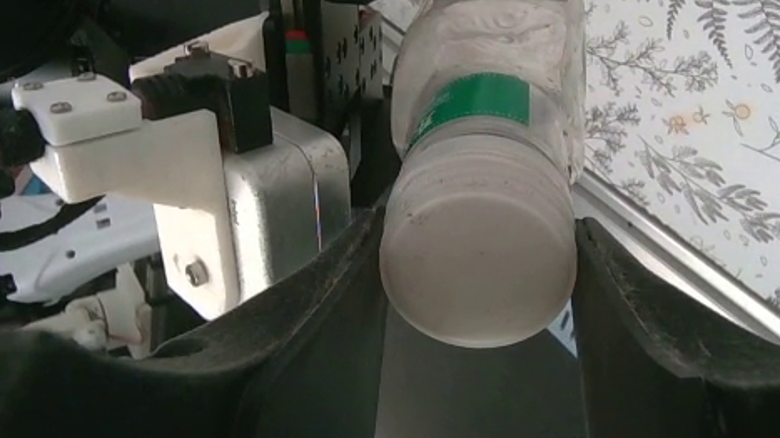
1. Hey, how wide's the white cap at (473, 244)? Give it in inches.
approximately 1.5 in
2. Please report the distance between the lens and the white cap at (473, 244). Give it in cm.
approximately 12.7 cm
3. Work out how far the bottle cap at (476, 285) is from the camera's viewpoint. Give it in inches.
approximately 5.1 in
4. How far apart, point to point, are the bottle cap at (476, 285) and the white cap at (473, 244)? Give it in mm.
approximately 9 mm
